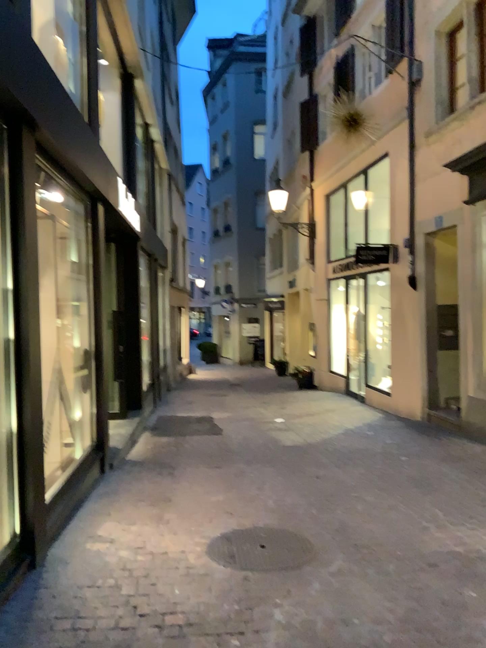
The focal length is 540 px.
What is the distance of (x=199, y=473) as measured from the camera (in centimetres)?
491

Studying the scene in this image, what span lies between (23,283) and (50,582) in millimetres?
1610

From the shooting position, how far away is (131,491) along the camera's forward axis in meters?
4.42

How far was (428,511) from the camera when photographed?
13.0ft

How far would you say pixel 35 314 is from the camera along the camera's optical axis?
3062 millimetres

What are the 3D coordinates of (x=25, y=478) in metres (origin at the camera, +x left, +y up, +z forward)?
(1.20, -0.90, 2.99)

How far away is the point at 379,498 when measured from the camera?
13.9 ft

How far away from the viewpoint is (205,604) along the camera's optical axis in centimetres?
264

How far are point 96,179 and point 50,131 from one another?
0.77m

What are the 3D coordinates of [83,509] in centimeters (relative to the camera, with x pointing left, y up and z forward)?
(117, -142, 399)

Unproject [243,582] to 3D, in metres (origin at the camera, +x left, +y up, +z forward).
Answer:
(-0.01, -1.41, 2.86)

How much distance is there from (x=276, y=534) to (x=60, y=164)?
9.55ft

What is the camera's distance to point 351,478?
15.4ft

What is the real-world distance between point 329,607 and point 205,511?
160 centimetres

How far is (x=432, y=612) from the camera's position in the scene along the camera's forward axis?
253cm

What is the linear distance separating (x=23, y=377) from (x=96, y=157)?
180 centimetres

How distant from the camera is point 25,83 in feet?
8.82
